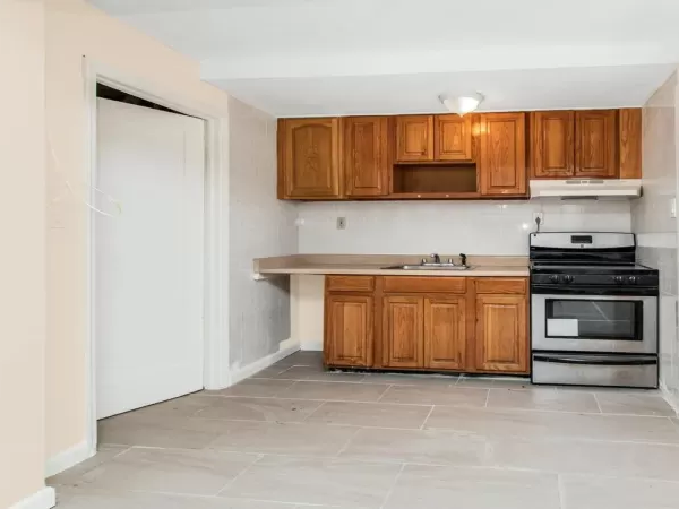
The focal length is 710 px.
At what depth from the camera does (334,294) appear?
531 centimetres

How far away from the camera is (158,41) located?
12.9 ft

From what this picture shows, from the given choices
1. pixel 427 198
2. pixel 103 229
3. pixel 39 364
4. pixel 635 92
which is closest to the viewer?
pixel 39 364

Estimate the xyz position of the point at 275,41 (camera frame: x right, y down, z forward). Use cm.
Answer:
(-36, -120, 400)

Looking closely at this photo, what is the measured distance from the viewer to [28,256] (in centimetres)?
261

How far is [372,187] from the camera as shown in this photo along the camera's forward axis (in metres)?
5.58

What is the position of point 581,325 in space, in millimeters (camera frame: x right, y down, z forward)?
(1643, 481, 4802)

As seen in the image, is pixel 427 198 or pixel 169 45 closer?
pixel 169 45

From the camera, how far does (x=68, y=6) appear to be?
3.17 meters

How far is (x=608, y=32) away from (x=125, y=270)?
2958 mm

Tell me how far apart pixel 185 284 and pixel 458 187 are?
2396 millimetres

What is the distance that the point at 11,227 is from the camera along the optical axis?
8.25 feet

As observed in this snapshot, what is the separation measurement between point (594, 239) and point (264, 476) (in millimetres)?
3419

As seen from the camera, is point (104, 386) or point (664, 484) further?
point (104, 386)

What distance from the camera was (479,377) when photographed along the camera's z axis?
16.9 feet

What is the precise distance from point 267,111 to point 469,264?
2016 millimetres

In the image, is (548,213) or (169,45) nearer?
(169,45)

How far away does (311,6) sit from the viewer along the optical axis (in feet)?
11.1

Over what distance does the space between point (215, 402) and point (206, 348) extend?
17.9 inches

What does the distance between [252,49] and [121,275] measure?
1.52 m

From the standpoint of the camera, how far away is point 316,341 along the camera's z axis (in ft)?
20.5

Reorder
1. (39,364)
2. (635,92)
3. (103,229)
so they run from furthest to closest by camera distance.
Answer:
(635,92) > (103,229) > (39,364)

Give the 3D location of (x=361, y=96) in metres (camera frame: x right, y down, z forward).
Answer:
(0.15, -1.09, 4.89)
